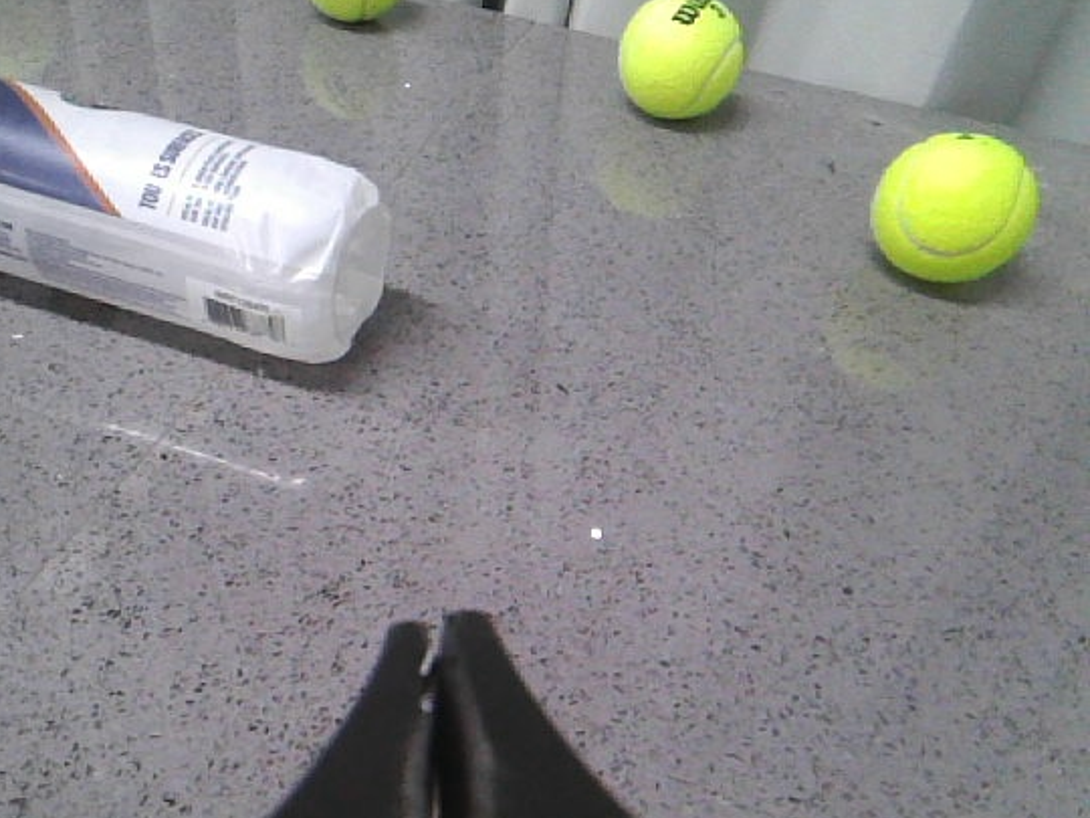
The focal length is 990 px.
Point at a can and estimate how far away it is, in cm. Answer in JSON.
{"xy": [253, 243], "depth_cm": 34.2}
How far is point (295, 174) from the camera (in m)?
0.353
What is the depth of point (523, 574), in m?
0.319
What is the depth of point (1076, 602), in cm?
32.9
